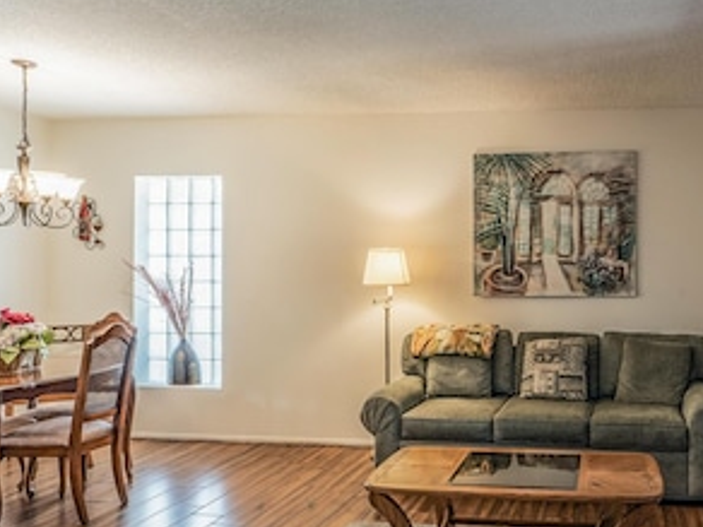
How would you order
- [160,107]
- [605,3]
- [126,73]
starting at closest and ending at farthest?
[605,3], [126,73], [160,107]

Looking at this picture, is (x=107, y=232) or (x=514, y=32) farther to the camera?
(x=107, y=232)

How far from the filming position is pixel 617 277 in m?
6.16

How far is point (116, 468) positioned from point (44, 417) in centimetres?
60

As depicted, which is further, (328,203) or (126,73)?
(328,203)

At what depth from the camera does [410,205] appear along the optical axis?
260 inches

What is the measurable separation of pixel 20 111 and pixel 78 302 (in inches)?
59.3

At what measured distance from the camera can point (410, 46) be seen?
15.4 feet

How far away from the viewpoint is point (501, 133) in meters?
6.43

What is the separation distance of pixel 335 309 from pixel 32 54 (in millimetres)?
2782

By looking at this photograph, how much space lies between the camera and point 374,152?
6669 millimetres

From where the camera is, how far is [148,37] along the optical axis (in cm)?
460

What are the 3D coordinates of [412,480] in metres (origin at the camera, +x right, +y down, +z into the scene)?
(0.26, 0.90, 3.57)

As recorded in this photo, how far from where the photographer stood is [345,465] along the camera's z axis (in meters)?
5.98

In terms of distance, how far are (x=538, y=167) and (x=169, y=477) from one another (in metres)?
3.32

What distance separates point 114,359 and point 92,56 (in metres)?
1.68

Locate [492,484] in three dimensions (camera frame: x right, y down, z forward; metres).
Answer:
(0.57, 0.90, 3.49)

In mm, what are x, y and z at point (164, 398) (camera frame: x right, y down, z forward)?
(-1471, 1078, 7008)

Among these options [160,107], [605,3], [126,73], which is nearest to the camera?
[605,3]

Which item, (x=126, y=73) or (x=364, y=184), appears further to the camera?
(x=364, y=184)

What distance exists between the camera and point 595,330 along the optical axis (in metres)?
6.22

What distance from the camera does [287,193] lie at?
22.4 feet

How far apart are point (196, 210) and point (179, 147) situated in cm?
50
